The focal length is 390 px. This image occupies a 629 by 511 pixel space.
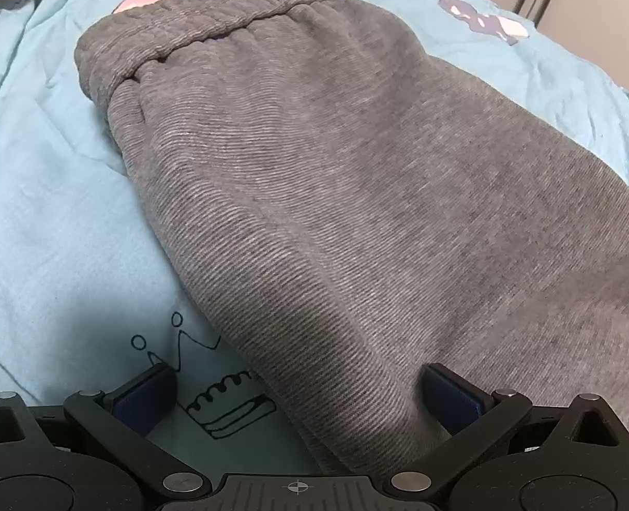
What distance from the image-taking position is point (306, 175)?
0.498 ft

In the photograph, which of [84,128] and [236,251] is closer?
[236,251]

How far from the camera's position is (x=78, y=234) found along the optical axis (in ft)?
0.498

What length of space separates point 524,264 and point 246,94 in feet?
0.456

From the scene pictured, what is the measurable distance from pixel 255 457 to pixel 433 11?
40.0 centimetres

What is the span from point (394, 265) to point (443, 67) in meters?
0.117

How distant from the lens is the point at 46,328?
0.130m

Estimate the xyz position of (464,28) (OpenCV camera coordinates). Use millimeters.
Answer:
(148, -223, 312)

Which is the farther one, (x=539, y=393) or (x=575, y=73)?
(x=575, y=73)

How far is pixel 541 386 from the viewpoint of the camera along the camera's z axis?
0.438 ft

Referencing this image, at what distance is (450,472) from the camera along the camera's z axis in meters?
0.062

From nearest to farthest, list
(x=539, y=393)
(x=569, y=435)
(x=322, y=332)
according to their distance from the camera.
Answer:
(x=569, y=435)
(x=322, y=332)
(x=539, y=393)

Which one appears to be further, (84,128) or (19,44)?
(19,44)

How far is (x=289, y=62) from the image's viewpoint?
16.7 cm

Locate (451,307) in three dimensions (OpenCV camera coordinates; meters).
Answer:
(0.056, 0.021, 0.151)

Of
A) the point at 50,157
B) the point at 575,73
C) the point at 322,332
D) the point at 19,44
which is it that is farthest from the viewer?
the point at 575,73

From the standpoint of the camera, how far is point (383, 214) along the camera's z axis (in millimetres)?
161

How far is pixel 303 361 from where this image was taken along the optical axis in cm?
10.9

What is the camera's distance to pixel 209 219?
11.4 cm

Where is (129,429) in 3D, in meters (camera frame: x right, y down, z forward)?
(-0.041, 0.038, 0.072)

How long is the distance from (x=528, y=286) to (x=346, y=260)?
0.084 meters

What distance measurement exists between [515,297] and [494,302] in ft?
0.034
